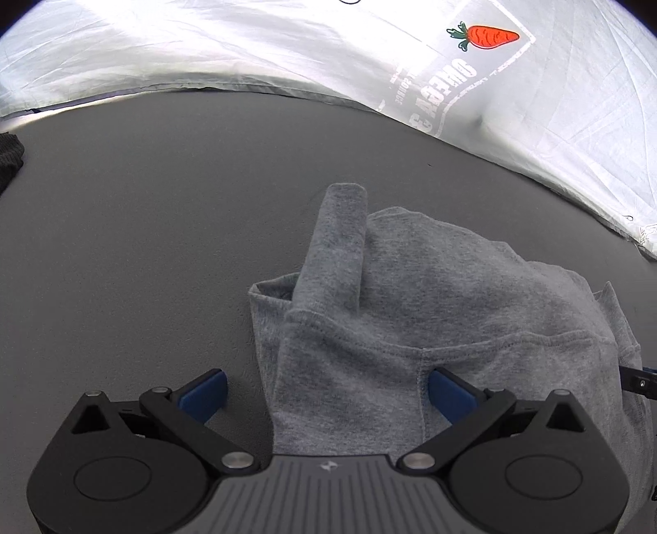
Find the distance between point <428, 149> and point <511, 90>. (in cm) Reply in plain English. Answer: Estimated: 13.1 cm.
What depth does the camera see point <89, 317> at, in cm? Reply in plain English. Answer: 14.4 cm, roughly.
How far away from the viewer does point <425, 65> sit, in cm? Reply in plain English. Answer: 24.8 cm from the camera.
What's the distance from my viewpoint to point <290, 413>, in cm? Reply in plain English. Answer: Estimated at 12.8 cm.
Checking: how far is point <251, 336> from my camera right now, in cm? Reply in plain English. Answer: I'd estimate 16.2 cm.
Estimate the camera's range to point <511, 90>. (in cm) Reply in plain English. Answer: It's 23.7 cm away.
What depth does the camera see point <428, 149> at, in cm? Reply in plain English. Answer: The camera is 30.0 cm from point <428, 149>.
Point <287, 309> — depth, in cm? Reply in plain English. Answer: I'd estimate 14.9 cm.
